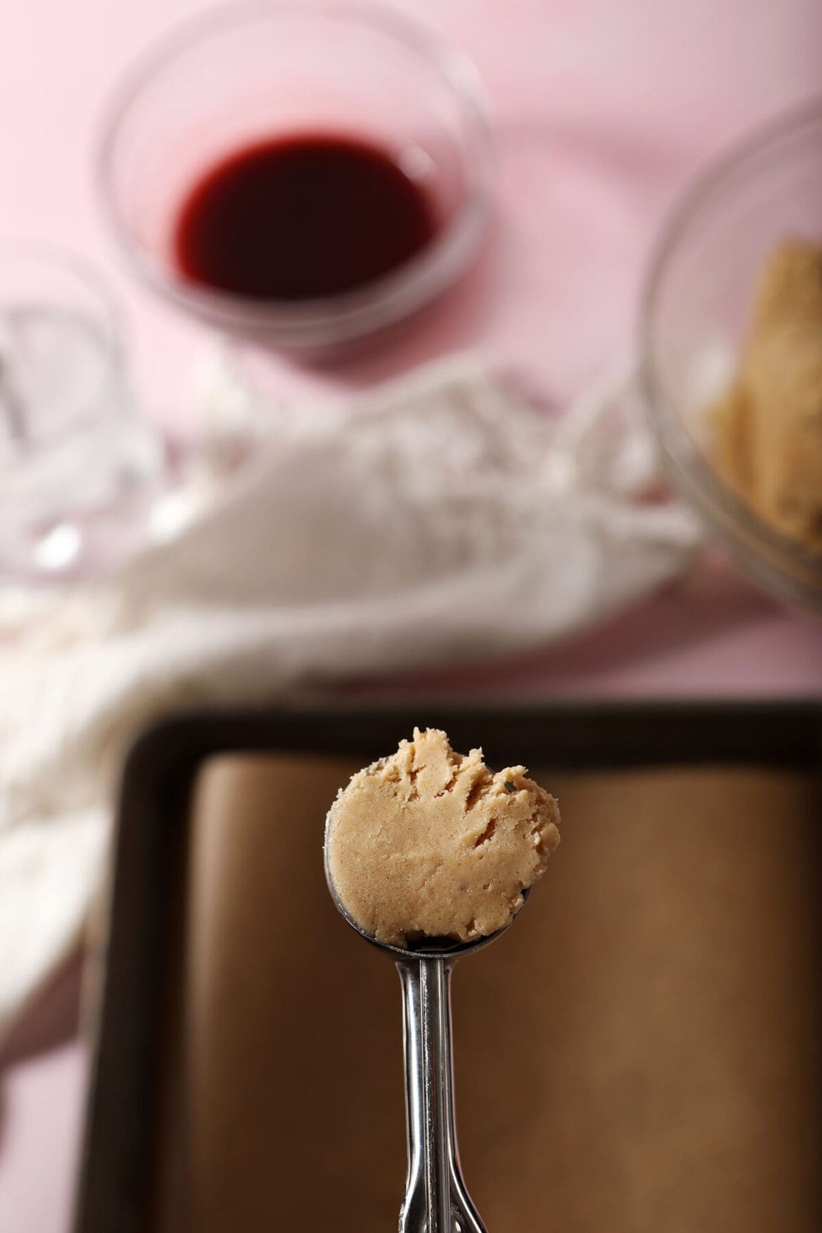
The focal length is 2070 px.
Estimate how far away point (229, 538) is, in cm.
57.1
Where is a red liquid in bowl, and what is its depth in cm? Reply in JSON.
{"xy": [302, 220], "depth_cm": 60.6}
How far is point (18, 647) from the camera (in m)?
0.578
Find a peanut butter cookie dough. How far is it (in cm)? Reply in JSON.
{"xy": [436, 842], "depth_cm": 34.7}
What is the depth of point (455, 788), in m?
0.347
